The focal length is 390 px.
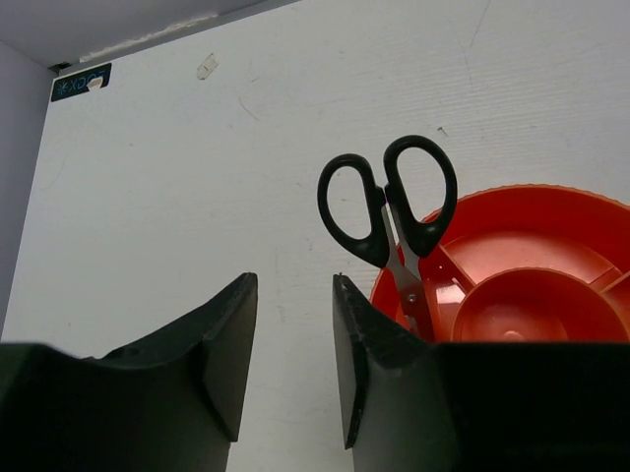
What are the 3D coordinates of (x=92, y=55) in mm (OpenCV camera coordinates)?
(-296, -253, 525)

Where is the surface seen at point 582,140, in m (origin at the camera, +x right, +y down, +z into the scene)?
(0.190, -0.069, 0.264)

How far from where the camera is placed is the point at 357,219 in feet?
1.03

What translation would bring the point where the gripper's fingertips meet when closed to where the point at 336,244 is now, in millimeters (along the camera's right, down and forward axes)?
(29, -13, 169)

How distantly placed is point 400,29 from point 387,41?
1.5 centimetres

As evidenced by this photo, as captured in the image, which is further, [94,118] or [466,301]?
[94,118]

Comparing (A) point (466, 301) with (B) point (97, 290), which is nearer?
(A) point (466, 301)

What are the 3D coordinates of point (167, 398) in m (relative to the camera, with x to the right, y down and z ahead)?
(-0.022, 0.025, 0.060)

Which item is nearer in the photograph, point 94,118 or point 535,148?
point 535,148

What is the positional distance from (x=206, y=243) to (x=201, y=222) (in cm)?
2.3

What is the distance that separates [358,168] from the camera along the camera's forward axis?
172mm

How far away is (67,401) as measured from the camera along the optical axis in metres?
0.04

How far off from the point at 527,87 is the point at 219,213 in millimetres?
279

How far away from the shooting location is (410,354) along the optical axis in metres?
0.07

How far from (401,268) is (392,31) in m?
0.25

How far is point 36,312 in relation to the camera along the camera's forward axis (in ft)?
1.46

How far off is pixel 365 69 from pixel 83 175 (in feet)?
1.17

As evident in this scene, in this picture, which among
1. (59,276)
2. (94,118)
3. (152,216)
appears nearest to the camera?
(152,216)

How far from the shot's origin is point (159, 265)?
38.7 cm

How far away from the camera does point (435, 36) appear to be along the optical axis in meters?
0.33

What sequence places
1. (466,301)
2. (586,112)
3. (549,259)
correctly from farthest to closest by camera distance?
(586,112) → (549,259) → (466,301)

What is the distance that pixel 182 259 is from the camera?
0.38 metres

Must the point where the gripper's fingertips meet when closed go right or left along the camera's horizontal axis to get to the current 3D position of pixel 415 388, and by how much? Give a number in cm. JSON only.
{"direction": "right", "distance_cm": 1.8}

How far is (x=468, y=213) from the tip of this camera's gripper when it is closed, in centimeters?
11.4

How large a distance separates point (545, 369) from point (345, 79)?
355 millimetres

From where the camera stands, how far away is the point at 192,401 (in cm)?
7.2

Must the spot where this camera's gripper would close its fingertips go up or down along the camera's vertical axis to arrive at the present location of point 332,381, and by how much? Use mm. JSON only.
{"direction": "down", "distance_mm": 91}
